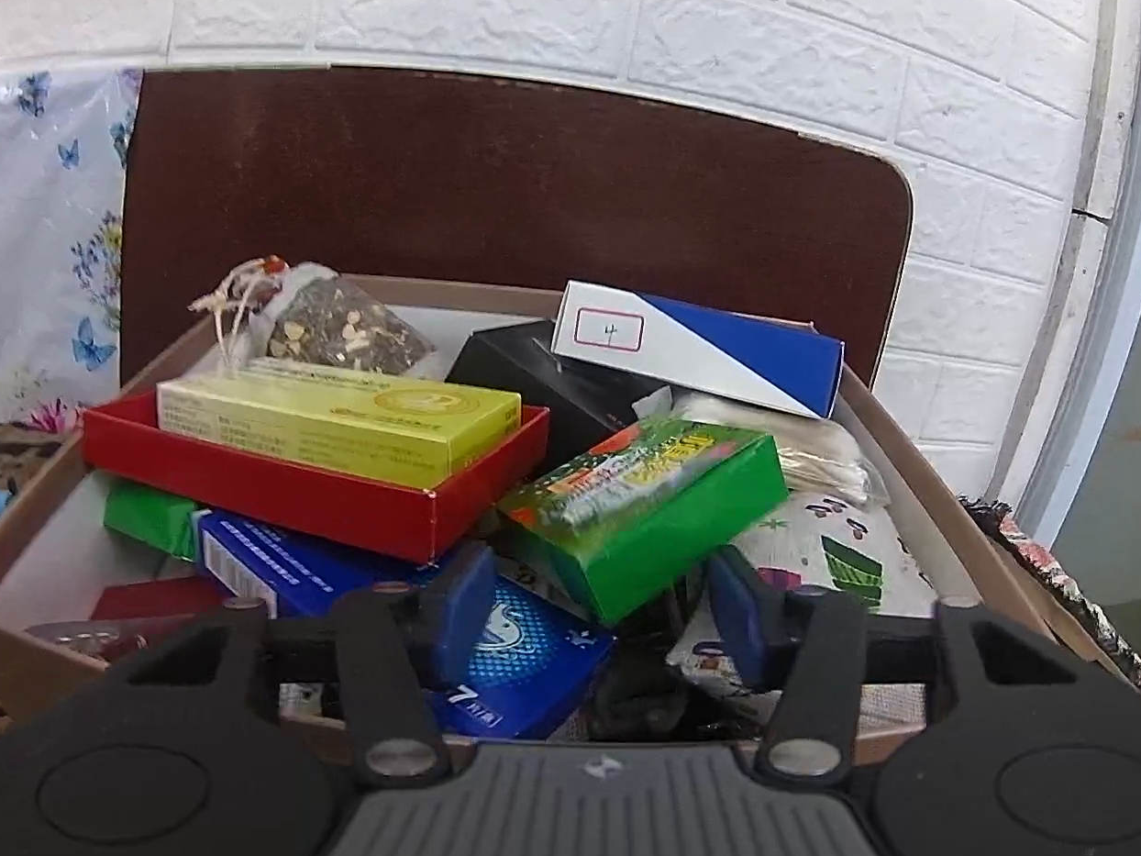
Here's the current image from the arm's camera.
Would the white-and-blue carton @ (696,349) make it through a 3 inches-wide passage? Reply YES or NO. YES.
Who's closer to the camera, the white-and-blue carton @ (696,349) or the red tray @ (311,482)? The red tray.
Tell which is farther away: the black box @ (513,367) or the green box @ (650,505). The black box.
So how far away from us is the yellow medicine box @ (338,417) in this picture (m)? 0.187 meters.
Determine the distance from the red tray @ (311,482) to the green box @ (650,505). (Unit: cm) 8.2 centimeters.
